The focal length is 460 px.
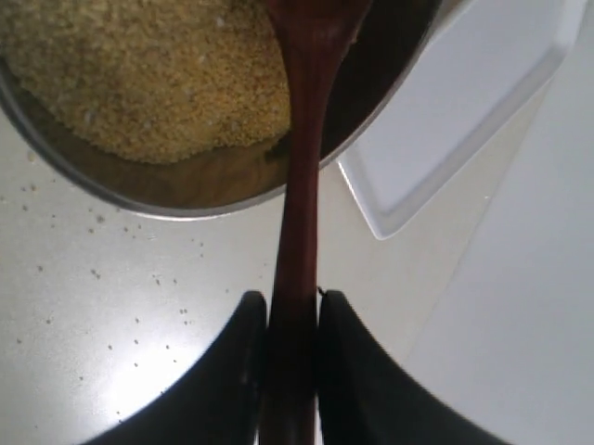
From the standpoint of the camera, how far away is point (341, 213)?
35.3 cm

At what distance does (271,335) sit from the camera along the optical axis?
102 mm

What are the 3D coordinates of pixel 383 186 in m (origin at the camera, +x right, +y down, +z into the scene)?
(0.073, -0.014, 0.374)

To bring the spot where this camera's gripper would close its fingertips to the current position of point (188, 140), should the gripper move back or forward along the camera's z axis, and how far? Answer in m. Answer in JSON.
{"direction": "forward", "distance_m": 0.025}

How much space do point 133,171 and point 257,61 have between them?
5.6 centimetres

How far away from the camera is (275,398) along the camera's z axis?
0.097 meters

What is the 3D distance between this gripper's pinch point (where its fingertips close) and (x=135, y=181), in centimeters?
5.8

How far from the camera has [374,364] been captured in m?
0.082

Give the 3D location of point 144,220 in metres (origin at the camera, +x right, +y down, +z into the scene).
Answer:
(-0.072, 0.008, 0.221)

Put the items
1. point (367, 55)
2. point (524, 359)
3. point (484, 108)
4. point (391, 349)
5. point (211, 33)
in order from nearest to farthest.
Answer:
point (211, 33) < point (367, 55) < point (484, 108) < point (524, 359) < point (391, 349)

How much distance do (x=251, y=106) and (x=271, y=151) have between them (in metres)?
0.018

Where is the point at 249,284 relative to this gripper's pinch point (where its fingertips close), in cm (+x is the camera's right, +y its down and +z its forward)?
(-3.2, 2.6, 20.6)

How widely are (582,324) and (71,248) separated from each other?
23.79 inches

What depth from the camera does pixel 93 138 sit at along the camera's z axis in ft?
0.400

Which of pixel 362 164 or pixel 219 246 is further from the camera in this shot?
pixel 362 164

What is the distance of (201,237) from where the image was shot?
258mm

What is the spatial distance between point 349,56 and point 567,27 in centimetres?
33.7

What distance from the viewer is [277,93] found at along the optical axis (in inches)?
6.36

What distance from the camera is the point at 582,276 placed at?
1.809ft

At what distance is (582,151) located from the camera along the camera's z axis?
0.493 m

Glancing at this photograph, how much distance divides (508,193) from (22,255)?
1.834ft

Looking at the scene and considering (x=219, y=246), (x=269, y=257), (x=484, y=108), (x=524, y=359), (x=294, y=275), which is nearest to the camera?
(x=294, y=275)

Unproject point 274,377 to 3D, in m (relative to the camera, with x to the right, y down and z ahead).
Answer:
(-0.004, 0.037, 0.099)

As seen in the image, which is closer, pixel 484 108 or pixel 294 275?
pixel 294 275

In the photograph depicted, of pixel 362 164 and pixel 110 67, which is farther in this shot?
pixel 362 164

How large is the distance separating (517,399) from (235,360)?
78.3cm

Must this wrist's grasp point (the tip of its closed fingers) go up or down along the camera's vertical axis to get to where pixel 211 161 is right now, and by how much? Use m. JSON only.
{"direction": "up", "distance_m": 0.046}
